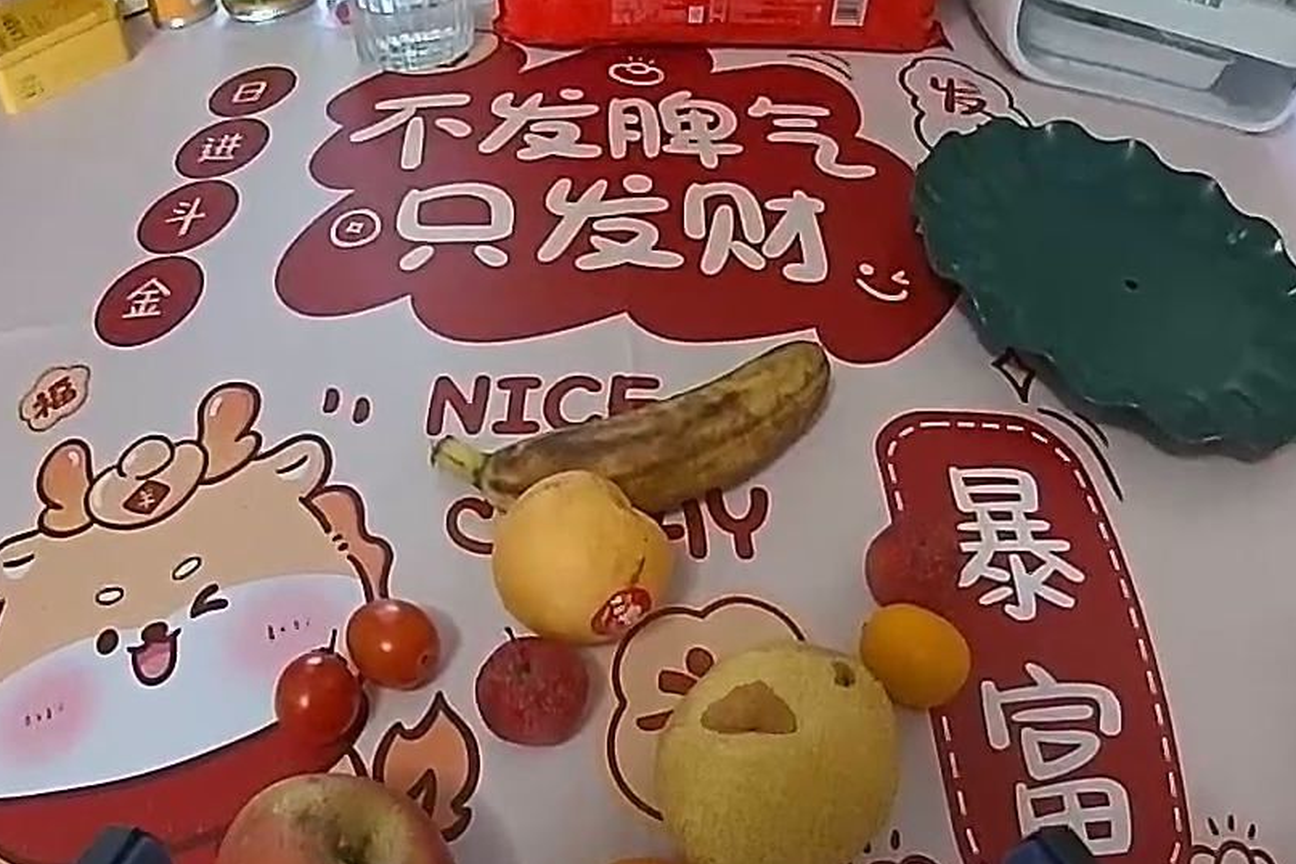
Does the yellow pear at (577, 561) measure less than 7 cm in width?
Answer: yes
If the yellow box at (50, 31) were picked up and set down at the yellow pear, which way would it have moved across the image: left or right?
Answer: right
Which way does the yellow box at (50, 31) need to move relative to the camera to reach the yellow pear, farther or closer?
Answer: closer
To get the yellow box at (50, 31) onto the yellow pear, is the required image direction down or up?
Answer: down
